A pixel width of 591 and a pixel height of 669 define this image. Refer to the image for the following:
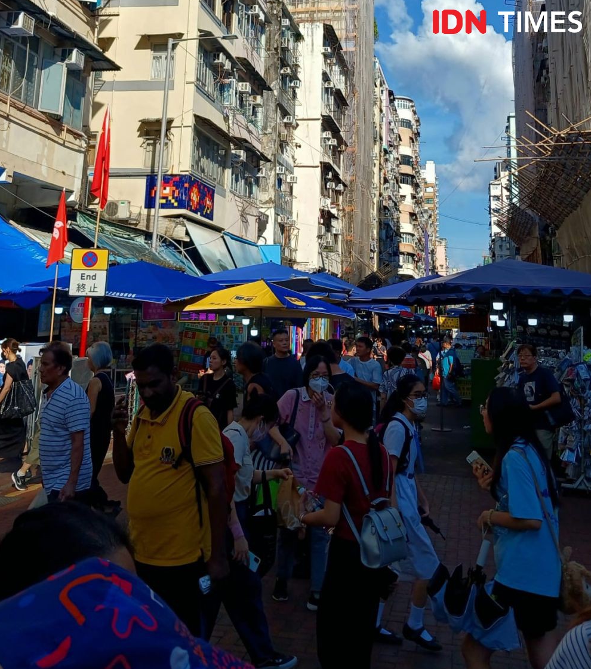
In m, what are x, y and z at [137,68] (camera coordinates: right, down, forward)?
(-5.66, -9.49, 22.26)

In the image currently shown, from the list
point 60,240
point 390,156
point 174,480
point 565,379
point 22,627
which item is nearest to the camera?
point 22,627

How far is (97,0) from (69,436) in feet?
56.5

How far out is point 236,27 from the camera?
25.2 meters

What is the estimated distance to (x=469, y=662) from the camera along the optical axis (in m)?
3.05

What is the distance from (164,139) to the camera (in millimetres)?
19149

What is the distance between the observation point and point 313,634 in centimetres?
425

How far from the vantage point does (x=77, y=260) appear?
331 inches

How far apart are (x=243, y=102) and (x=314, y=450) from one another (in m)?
24.0

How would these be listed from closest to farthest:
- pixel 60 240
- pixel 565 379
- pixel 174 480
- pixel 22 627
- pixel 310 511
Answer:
1. pixel 22 627
2. pixel 174 480
3. pixel 310 511
4. pixel 565 379
5. pixel 60 240

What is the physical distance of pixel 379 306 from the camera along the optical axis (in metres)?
19.4

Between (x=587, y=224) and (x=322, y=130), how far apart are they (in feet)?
84.2

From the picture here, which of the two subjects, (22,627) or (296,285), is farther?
(296,285)

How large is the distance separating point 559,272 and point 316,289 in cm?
556

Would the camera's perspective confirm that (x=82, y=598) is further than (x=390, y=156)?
No

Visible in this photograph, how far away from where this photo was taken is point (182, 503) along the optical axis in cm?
291

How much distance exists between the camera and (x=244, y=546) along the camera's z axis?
3.46 meters

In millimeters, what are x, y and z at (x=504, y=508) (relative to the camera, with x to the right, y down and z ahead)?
(1028, 854, 3069)

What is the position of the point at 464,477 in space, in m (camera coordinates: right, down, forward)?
(2.47, 2.09, 9.12)

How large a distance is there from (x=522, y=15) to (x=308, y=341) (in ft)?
76.3

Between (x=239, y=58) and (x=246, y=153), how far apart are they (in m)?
3.74

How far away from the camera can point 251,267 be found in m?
13.9

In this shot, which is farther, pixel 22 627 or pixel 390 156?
pixel 390 156
